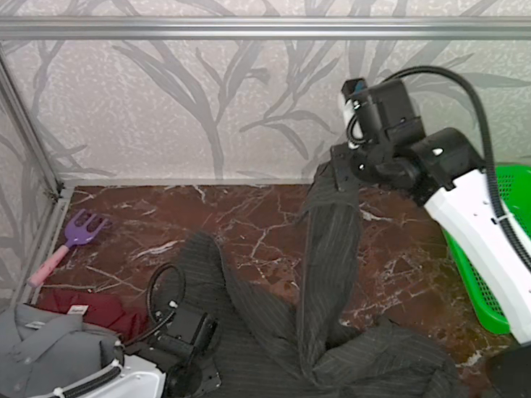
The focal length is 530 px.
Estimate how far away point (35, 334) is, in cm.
90.7
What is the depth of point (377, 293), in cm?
105.3
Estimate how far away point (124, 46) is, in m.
1.024
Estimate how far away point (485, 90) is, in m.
1.113
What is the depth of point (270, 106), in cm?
113.5
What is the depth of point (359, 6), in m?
0.969
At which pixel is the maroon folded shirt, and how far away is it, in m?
(105, 310), 1.018 m
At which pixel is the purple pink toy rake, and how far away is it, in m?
(78, 231), 1.147 m
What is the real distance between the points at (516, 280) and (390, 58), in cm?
64.7
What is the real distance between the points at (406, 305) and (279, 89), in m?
0.506
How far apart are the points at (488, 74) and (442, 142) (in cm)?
59.5
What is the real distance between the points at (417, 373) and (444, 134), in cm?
47.2
